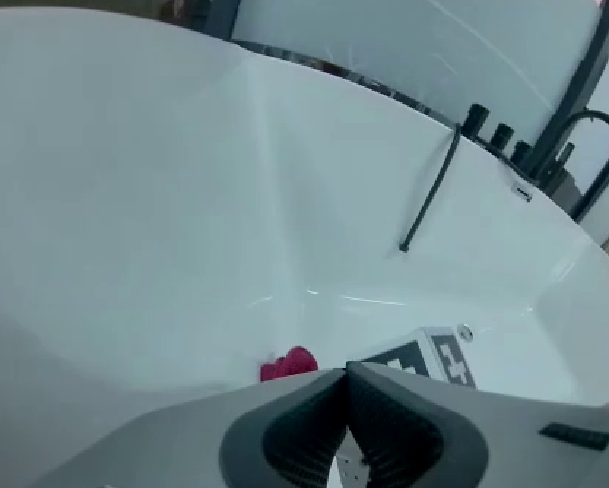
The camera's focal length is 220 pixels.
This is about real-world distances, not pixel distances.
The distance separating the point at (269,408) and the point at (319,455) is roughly 4.4 centimeters.
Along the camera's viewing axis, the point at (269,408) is 6.6 centimeters out.
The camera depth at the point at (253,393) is 7.7 centimeters.
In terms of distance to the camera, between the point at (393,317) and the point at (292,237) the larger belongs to the point at (393,317).
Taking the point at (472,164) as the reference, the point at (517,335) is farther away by 13.6 centimeters.
